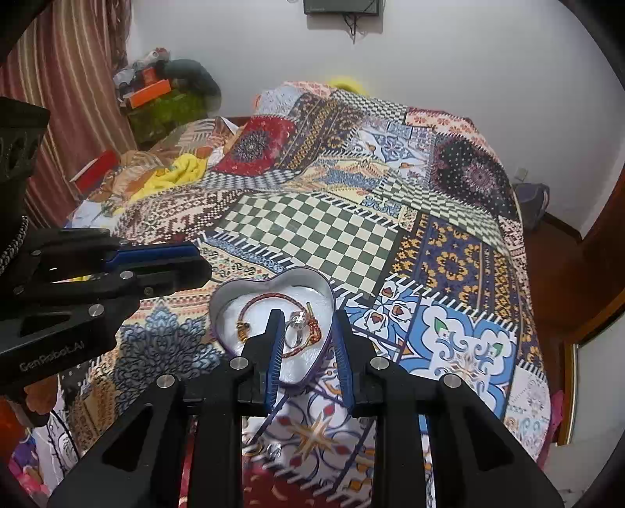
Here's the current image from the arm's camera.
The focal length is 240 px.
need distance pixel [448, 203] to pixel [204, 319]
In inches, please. 15.8 inches
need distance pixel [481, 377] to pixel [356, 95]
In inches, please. 32.5 inches
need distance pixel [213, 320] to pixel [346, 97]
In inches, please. 29.7 inches
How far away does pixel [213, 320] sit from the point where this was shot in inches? 6.8 inches
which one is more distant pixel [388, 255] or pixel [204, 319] pixel [388, 255]
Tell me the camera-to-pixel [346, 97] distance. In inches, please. 25.1 inches
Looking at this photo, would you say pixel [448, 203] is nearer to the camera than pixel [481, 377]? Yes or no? no
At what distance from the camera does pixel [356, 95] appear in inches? 26.0 inches
